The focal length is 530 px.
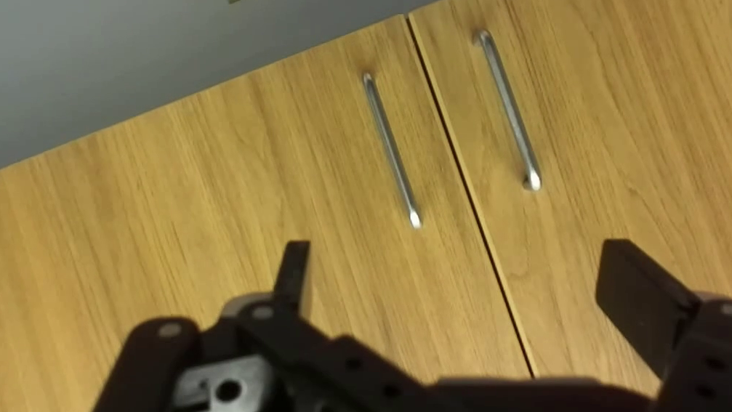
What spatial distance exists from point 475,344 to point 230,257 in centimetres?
18.1

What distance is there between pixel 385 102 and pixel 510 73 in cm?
8.5

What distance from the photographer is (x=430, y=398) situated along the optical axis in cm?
8.4

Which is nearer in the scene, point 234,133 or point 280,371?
point 280,371

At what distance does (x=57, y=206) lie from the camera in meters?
0.396

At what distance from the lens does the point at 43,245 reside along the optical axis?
1.308 feet

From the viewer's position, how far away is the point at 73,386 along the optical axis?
1.317 feet

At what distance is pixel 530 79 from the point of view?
354 millimetres

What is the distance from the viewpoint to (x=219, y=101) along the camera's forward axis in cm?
37.9

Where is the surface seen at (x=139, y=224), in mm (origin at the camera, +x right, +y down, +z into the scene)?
(-168, 13, 390)

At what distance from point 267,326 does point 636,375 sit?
325mm

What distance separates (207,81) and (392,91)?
0.422 metres

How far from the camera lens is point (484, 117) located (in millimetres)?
359

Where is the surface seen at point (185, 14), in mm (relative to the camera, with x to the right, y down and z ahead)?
(-241, -256, 699)

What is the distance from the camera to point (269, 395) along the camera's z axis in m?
0.118

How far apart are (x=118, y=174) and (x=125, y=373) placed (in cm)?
33.1

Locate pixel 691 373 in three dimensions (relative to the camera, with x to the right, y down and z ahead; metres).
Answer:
(0.054, 0.028, 0.091)

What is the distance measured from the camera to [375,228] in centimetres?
37.0

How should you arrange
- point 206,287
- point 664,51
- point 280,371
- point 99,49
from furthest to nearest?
point 99,49 → point 206,287 → point 664,51 → point 280,371

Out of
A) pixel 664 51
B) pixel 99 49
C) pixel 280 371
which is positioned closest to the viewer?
pixel 280 371

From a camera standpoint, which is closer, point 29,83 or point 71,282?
point 71,282

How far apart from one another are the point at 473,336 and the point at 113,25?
2.082ft

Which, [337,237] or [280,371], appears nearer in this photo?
[280,371]
